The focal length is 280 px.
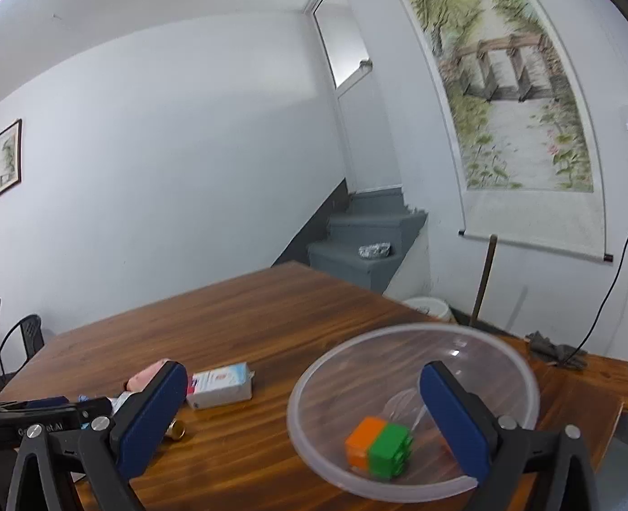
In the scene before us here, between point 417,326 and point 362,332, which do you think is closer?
point 417,326

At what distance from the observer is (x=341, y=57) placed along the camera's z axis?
1.899m

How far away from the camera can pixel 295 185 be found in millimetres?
2125

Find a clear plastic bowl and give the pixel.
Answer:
(309,408)

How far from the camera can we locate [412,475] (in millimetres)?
150

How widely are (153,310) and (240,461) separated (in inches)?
26.64

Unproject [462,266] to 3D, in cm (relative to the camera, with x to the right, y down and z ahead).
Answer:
(75.8, 3.9, 127.9)

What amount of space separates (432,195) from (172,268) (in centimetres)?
176.6

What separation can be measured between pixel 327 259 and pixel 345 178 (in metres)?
0.794

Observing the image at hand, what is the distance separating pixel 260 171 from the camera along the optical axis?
2009 mm

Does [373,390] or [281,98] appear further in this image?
[281,98]

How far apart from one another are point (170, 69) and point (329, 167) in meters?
1.563

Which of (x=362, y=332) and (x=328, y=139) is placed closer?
(x=362, y=332)

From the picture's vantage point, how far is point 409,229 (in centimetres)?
145.9

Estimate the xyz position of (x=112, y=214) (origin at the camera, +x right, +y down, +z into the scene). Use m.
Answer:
(-1.438, -0.337, 1.614)

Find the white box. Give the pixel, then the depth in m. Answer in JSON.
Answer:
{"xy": [220, 386], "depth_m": 0.278}

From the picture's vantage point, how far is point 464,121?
1022mm

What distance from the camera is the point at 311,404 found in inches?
9.61

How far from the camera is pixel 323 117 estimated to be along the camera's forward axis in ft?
7.029
